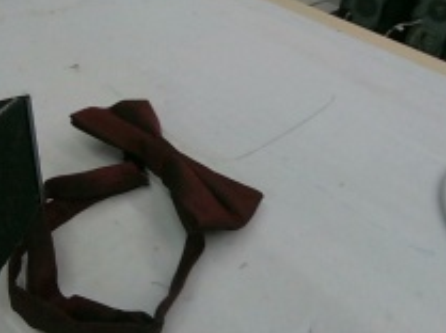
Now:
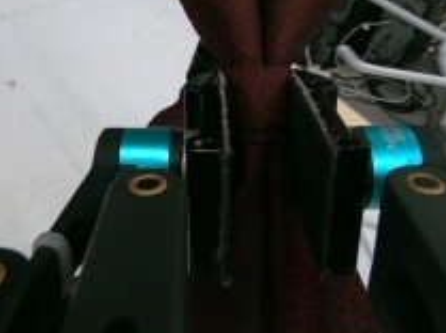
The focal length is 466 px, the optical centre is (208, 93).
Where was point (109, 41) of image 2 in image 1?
[169, 22]
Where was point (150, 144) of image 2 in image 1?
moved
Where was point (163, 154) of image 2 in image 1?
moved
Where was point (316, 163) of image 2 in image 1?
on the gripper
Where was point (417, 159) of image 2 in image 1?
on the gripper
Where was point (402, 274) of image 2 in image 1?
on the gripper
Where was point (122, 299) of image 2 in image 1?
on the gripper
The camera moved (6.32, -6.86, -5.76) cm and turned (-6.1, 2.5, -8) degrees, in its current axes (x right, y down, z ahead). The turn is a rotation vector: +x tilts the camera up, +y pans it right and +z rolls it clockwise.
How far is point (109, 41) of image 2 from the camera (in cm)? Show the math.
Same point in image 1: (169, 22)
Lens distortion: small
Corrected for the turn = (169, 22) rotated by (6.1, -2.5, 8) degrees = (161, -36)
Parallax in y = -36 - 41 = -77 px
Pixels from centre = -36 - 93 = -129 px
Depth = (focal length · move down - pixels from centre · move ahead) / parallax = (466 · (-6.86) - (-129) · (-5.76)) / (-77) = (-3196.76 - 743.04) / (-77) = -3939.8 / (-77) = 51.2 cm
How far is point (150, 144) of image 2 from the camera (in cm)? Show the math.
Same point in image 1: it moved, so can't triangulate
Depth ≈ 8.2 cm
